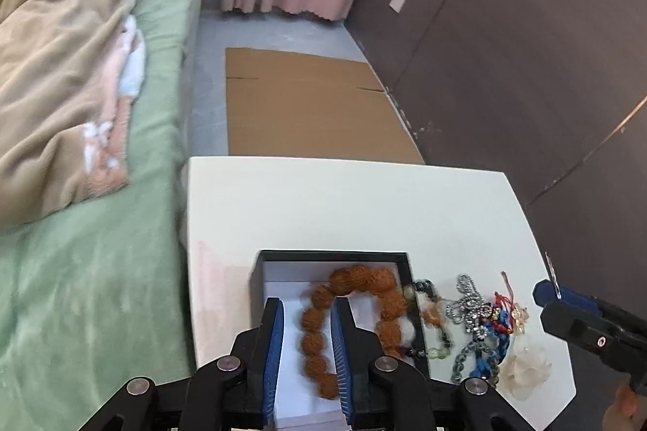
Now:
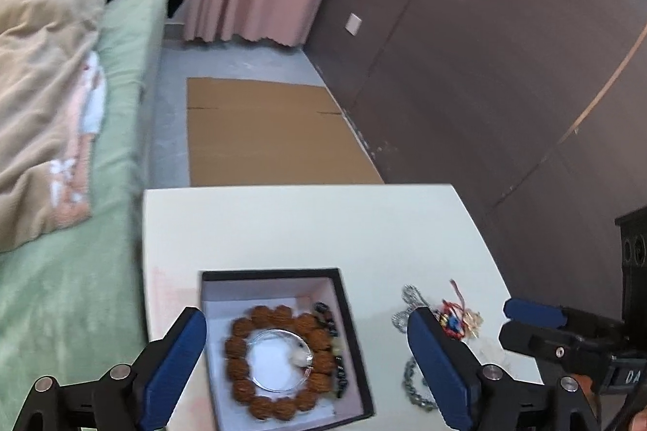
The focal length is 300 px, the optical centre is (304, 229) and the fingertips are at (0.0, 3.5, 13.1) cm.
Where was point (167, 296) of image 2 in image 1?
[213, 274]
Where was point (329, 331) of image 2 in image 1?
[396, 320]
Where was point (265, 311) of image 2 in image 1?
[330, 296]
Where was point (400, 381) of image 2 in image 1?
[450, 376]
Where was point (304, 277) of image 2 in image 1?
[371, 261]
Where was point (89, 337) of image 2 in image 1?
[123, 317]
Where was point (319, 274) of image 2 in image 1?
[387, 259]
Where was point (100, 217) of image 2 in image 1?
[138, 185]
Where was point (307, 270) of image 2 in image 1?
[374, 253]
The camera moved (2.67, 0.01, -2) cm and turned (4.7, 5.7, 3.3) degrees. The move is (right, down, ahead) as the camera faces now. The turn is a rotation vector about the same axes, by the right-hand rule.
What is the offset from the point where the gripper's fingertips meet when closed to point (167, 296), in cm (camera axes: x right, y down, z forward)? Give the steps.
In image 1: (213, 274)
Lens distortion: too large to triangulate
Depth ≈ 22.5 cm
Right of the camera ≈ -11.4 cm
Down from the camera ≈ 5.6 cm
Offset = (right, down, depth) - fingertips = (-11.4, 5.6, 22.5) - (0.0, 3.5, 13.1) = (-11.4, 2.1, 9.4) cm
If I closed now, would that point be between the fingertips? no
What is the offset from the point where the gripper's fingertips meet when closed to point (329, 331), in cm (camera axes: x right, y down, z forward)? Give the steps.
In image 1: (396, 320)
Lens distortion: too large to triangulate
Depth ≈ 22.1 cm
Right of the camera ≈ 1.9 cm
Down from the camera ≈ 7.9 cm
Offset = (right, down, depth) - fingertips = (1.9, 7.9, 22.1) - (0.0, 3.5, 13.1) = (1.9, 4.4, 9.0) cm
If I closed now, would that point be between the fingertips? no
